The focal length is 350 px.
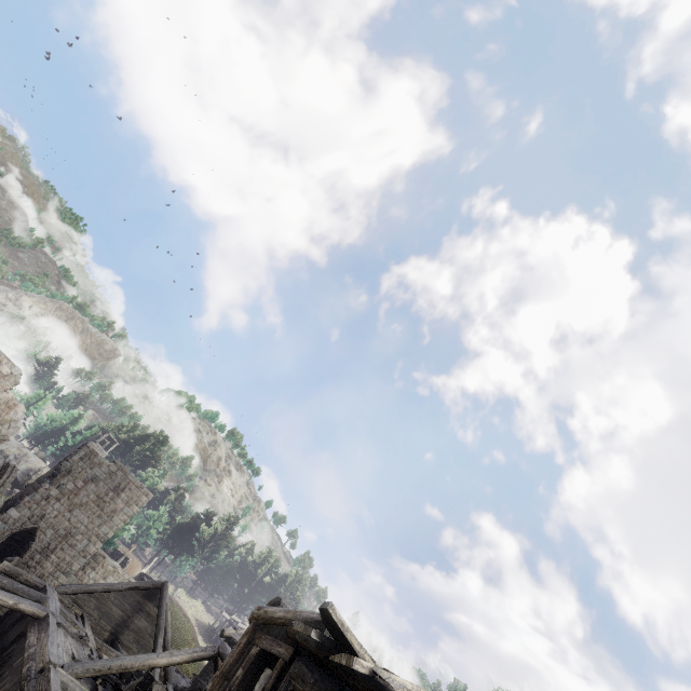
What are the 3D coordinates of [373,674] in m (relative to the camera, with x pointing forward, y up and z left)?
(5.23, -4.98, -0.42)

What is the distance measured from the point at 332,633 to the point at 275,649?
2022 millimetres

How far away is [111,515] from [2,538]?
19.1 feet

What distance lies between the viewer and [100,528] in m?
25.2

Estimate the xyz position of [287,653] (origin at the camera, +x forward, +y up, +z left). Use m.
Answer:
(6.97, -6.22, 1.17)

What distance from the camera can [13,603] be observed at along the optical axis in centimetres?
1379

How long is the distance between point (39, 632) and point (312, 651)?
46.3 feet

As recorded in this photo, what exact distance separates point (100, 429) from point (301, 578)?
5132 cm

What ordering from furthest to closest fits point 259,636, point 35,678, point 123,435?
point 123,435
point 35,678
point 259,636

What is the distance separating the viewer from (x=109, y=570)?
2597cm

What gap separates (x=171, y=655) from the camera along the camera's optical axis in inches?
508

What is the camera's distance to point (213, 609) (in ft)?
255

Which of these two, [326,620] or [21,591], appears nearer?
[326,620]

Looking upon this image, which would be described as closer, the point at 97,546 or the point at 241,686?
the point at 241,686

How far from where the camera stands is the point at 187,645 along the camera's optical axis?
115 feet

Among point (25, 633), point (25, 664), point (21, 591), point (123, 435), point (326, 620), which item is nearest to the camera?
point (326, 620)

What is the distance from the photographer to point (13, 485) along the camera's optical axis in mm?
46938

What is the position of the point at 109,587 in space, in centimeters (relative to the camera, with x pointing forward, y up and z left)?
(1911, -1341, 1305)

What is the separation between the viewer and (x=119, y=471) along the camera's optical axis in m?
26.7

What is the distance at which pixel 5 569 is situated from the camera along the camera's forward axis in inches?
661

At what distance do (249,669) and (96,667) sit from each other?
8.61 metres

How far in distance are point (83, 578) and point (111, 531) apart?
134 inches

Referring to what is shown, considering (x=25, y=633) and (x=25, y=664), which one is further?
(x=25, y=633)
